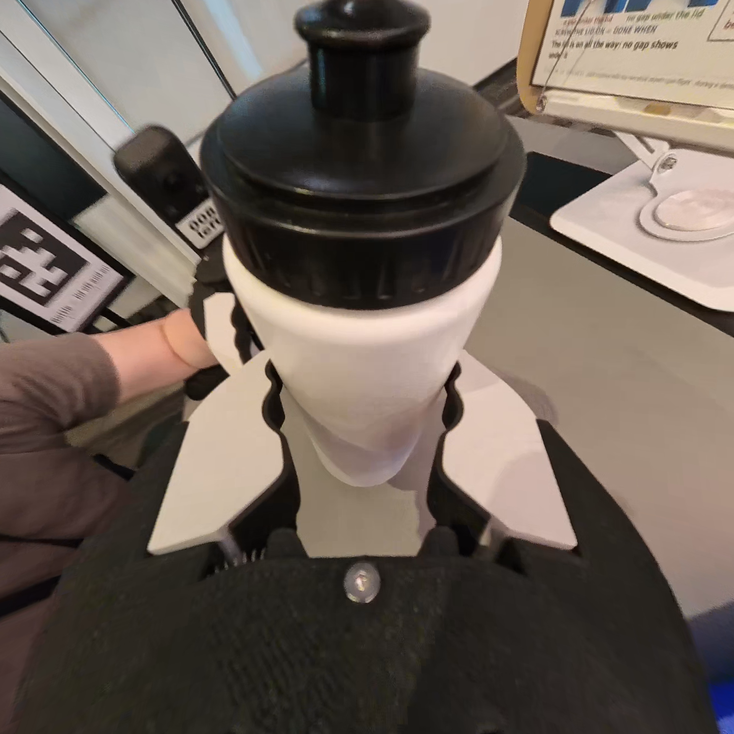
From where the picture was taken, the point at (351, 532) is about 28.4cm away.
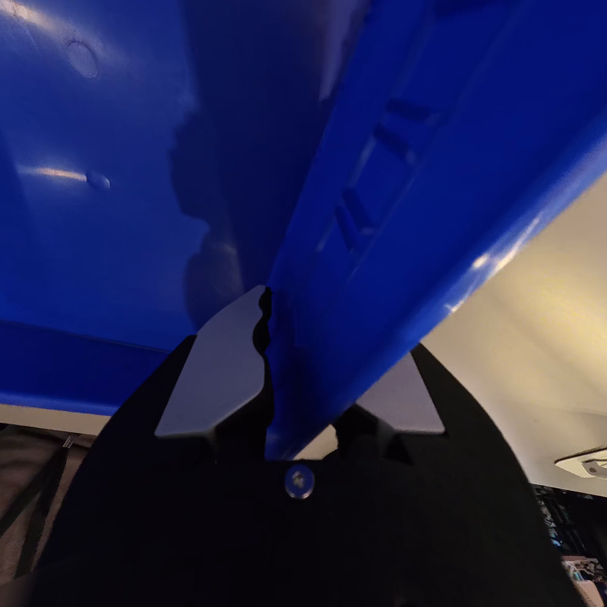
From where the picture was taken, the point at (23, 367) is about 15.9cm away.
